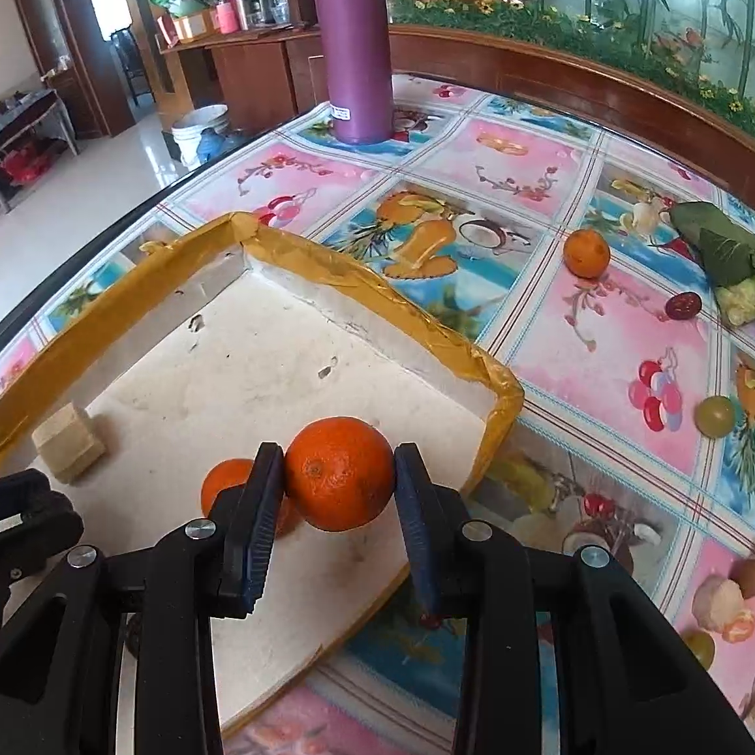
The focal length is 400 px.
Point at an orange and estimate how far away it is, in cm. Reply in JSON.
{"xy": [340, 481], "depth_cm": 10.6}
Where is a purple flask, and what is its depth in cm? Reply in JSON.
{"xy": [354, 39], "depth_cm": 27.3}
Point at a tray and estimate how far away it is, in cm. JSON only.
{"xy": [173, 426], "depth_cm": 19.0}
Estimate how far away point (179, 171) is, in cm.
207.9
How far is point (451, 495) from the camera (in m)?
0.094
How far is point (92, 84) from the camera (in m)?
2.403
